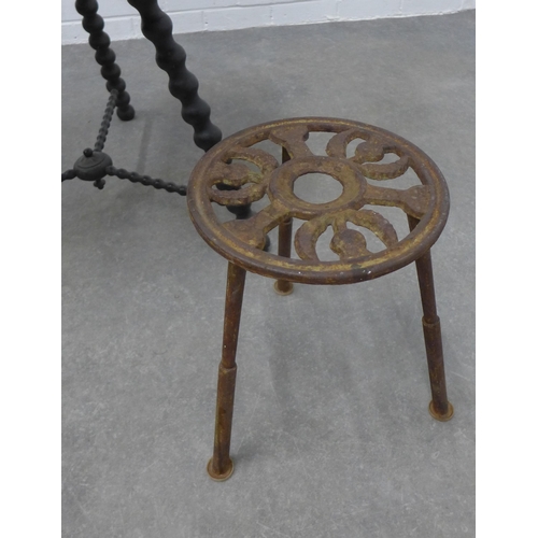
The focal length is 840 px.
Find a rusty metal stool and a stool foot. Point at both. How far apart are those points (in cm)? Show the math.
Rusty metal stool: at (342, 214), depth ≈ 113.6 cm
Stool foot: at (227, 374), depth ≈ 118.1 cm
Offset across the image ≈ 27.4 cm
Depth offset = 118.1 − 113.6 = 4.5 cm
Total distance = √(offset across the image² + depth offset²) = √(27.4² + 4.5²) = 27.8 cm
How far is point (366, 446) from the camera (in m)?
1.314
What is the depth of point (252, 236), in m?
1.100
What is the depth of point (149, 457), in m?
1.303
